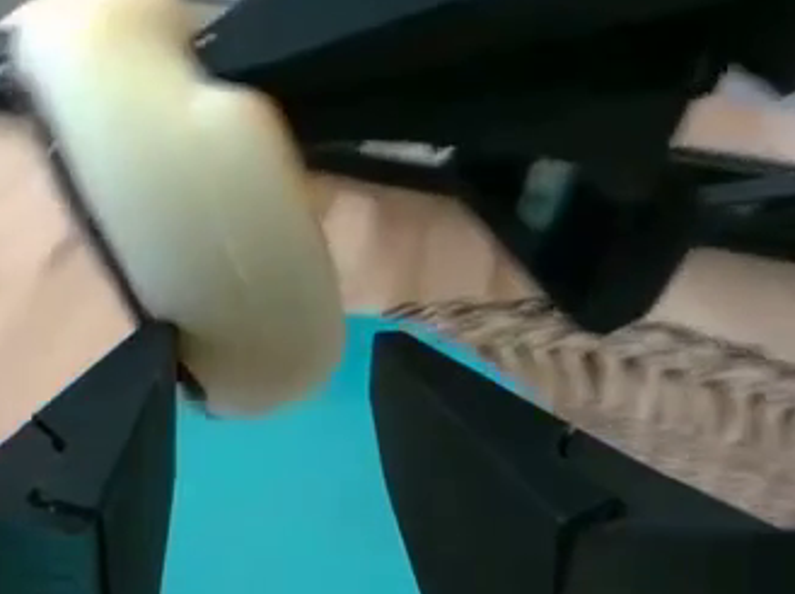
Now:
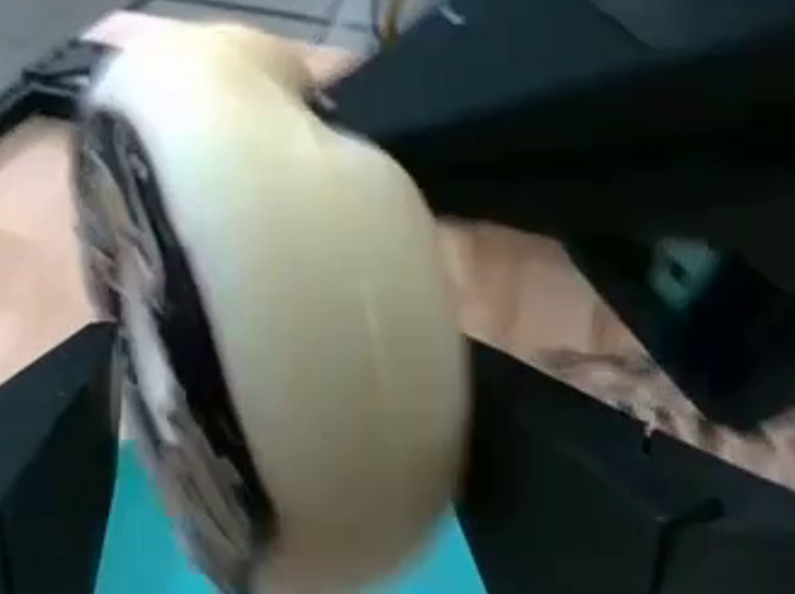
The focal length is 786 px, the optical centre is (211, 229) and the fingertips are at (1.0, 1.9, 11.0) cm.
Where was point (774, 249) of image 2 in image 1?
[595, 158]
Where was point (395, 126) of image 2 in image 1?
[256, 64]
